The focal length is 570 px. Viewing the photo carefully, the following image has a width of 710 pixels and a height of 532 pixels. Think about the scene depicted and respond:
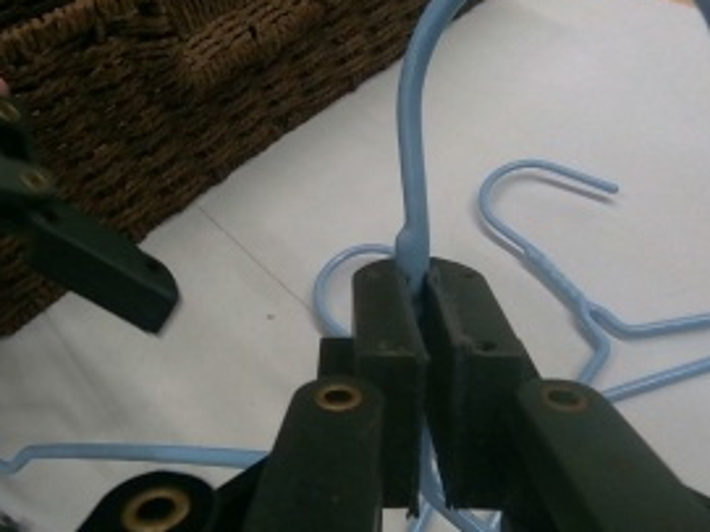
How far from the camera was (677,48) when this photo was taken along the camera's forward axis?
322mm

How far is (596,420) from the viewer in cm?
6.6

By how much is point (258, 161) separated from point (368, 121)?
6.6 cm

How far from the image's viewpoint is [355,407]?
0.226 ft

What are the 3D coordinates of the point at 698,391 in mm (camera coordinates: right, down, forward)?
(127, 46, 207)

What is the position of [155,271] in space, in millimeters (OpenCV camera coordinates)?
(-56, 2, 161)

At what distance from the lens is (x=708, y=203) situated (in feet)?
0.839

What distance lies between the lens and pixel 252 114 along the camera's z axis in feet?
0.997

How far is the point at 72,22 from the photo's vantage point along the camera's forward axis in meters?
0.213

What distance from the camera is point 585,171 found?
27.9cm

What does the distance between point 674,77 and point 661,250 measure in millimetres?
122

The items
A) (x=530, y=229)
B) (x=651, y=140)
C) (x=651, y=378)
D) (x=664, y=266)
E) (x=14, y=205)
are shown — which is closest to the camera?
(x=14, y=205)

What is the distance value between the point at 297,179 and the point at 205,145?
0.050 meters

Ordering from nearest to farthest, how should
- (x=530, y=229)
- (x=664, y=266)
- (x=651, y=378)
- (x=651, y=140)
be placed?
(x=651, y=378) → (x=664, y=266) → (x=530, y=229) → (x=651, y=140)

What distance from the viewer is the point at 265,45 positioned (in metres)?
0.280

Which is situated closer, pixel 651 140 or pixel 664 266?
pixel 664 266

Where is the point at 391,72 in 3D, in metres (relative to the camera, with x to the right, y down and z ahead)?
(0.022, -0.118, 0.349)

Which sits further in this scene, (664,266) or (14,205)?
(664,266)

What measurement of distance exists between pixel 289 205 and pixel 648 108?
19.4 centimetres

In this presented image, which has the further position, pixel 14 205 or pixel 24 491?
pixel 24 491

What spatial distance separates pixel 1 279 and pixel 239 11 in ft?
0.532

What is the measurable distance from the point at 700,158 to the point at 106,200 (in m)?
0.285

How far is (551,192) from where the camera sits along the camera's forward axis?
0.274 metres
